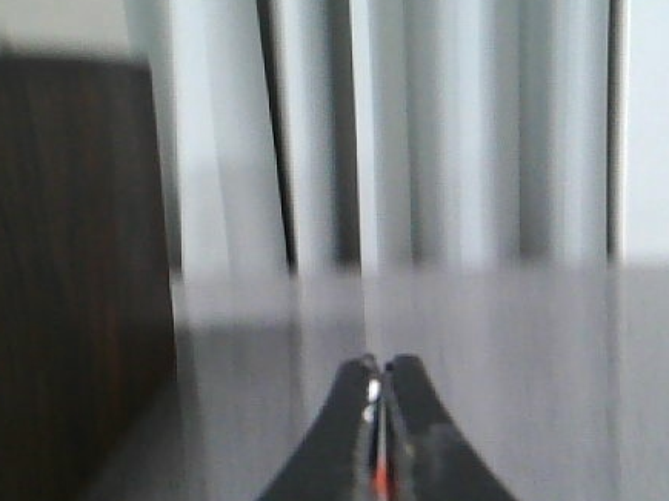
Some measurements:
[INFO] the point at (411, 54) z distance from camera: 77.2 cm
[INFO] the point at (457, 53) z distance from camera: 74.0 cm
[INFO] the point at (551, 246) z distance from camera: 78.2 cm
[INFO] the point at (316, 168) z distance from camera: 77.4 cm
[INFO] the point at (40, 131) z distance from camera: 35.0 cm
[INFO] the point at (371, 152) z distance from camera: 75.3 cm
